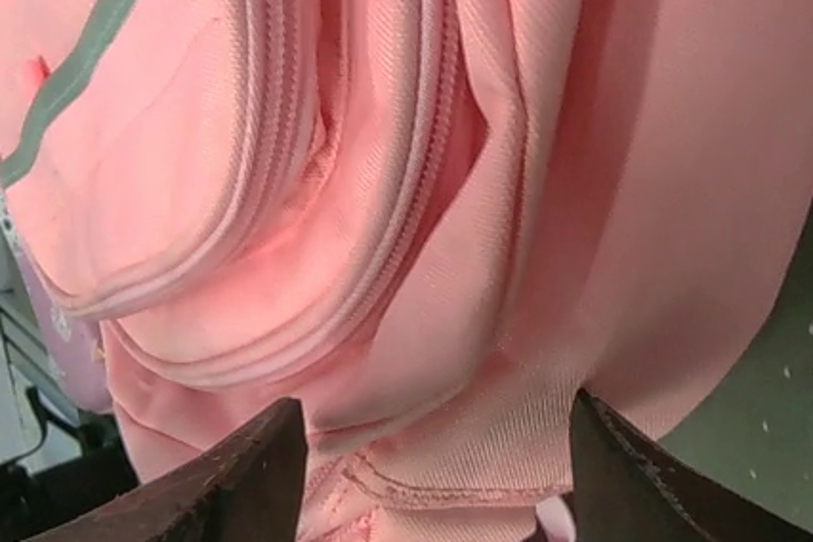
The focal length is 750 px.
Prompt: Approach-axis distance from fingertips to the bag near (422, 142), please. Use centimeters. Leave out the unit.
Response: 1.4

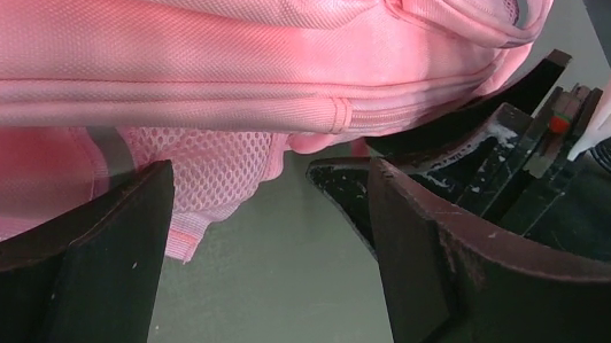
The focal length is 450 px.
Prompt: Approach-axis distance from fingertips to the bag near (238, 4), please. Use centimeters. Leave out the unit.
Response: 1.4

